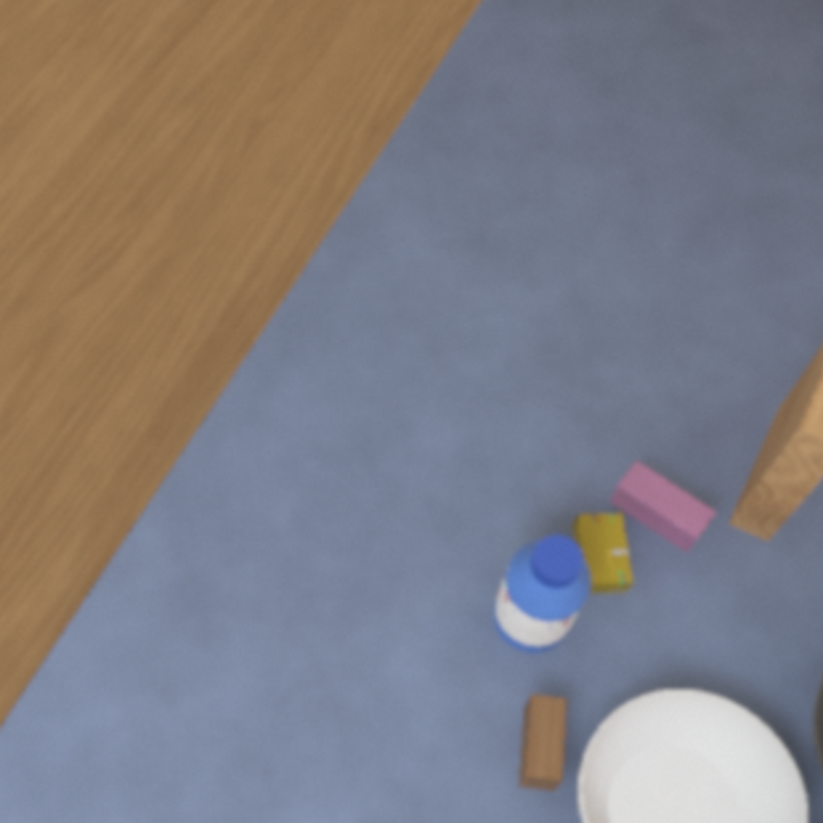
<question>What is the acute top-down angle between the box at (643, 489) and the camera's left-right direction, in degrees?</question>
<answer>37 degrees</answer>
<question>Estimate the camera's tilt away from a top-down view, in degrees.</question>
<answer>29 degrees</answer>
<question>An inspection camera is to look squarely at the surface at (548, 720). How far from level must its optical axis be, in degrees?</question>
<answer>90 degrees</answer>
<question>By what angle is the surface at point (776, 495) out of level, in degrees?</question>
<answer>90 degrees</answer>
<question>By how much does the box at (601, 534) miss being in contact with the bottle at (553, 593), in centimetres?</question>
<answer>1.3 cm</answer>
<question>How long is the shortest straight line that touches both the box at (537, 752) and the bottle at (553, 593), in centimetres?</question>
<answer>3.8 cm</answer>
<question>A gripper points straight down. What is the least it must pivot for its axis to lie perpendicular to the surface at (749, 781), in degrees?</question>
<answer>44 degrees</answer>
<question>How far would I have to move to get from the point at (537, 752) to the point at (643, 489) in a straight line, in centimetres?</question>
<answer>20.4 cm</answer>
